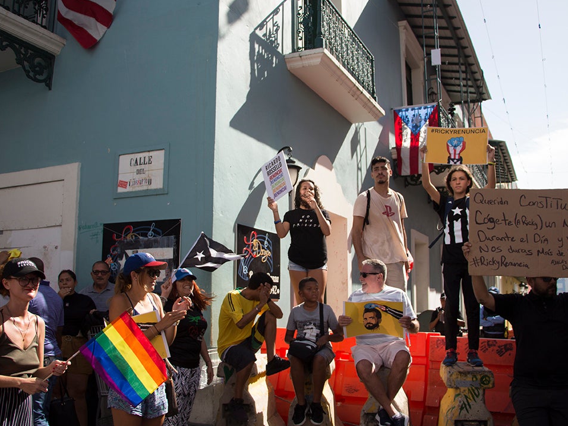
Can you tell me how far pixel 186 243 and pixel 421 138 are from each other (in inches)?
281

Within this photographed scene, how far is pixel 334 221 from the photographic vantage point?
9921mm

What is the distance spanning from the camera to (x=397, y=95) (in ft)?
42.6

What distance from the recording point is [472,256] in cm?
387

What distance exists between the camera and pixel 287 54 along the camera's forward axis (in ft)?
27.4

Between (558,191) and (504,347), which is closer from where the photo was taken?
(558,191)

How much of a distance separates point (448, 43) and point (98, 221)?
444 inches

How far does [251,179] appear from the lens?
731 cm

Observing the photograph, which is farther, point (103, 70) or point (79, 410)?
point (103, 70)

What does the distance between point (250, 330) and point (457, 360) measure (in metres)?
2.05

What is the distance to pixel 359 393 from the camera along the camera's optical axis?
5.86 metres

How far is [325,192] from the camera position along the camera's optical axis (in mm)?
9316

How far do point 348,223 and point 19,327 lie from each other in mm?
7032

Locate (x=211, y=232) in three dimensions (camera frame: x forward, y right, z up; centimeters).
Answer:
(645, -83, -23)

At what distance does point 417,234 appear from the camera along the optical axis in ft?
45.7

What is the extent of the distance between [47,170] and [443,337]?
5.53 metres

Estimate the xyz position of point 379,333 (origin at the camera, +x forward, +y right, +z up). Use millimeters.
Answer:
(4896, 843, -1061)

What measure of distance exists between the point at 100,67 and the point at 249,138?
220cm

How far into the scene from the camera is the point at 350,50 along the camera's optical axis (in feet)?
31.7

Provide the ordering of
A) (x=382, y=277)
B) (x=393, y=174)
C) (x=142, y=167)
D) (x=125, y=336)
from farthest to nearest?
(x=393, y=174) → (x=142, y=167) → (x=382, y=277) → (x=125, y=336)

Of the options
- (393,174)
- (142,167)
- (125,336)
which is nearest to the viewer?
(125,336)

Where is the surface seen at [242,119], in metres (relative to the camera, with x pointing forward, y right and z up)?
(7.25, -0.53, 1.20)

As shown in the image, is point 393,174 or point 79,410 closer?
point 79,410
